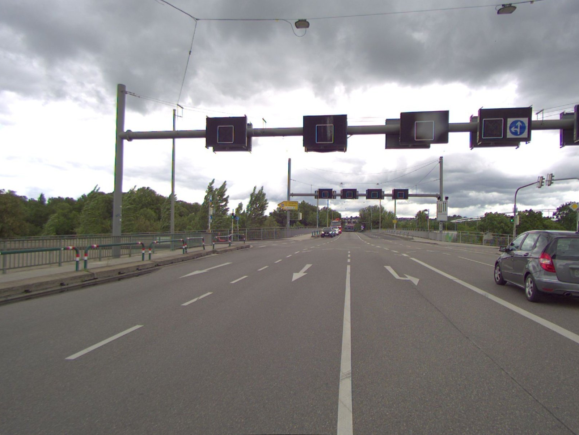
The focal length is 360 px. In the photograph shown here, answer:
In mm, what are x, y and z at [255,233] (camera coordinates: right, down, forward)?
(-4040, 1821, 42543)

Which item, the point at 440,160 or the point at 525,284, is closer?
the point at 525,284

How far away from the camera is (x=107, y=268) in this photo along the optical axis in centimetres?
1105

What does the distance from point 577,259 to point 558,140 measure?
9.18 metres

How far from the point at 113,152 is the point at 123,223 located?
39.0 m

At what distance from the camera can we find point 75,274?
9811 mm

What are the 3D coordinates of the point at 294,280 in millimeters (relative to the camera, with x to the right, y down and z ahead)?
(120, 1727, 10118)

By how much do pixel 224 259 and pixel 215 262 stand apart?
4.11 ft

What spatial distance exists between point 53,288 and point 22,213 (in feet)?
168

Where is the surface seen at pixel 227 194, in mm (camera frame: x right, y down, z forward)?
(-7759, -2722, 44641)

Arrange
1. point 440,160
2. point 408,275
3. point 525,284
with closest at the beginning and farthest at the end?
point 525,284 < point 408,275 < point 440,160

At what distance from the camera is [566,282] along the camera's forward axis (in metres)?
7.01

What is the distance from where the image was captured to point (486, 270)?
13.3m

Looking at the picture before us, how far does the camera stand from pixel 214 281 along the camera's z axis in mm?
10191

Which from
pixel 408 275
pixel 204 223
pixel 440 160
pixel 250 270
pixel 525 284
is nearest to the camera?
pixel 525 284

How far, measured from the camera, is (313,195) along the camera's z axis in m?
48.0

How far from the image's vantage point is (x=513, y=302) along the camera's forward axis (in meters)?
7.59

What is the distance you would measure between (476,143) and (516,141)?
1.39 metres

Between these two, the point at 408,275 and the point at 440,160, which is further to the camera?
the point at 440,160

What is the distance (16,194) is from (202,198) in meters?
26.5

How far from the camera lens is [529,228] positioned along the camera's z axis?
1646 inches

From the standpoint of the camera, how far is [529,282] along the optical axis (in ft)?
25.1

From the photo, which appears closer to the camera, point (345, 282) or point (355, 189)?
point (345, 282)
